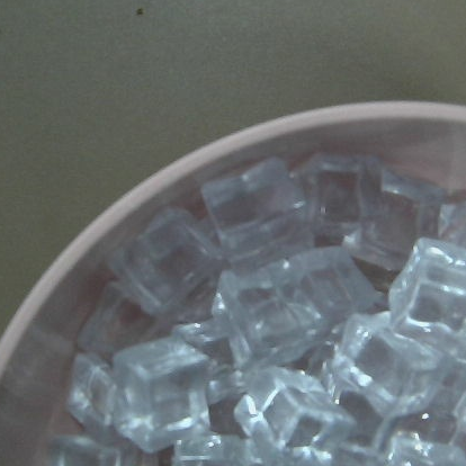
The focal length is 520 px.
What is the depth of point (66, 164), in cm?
20.6
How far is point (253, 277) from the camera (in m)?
0.15
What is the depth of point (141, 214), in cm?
14.6
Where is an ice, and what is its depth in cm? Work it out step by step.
Location: (269, 222)
Endpoints: (217, 230), (304, 197)
Span in pixels = √((304 - 217)² + (230 - 197)²) = 93 px
Actual span ≈ 2.7 cm
Distance = focal length × actual span / span in pixels = 520 × 2.7 / 93 = 15.1 cm
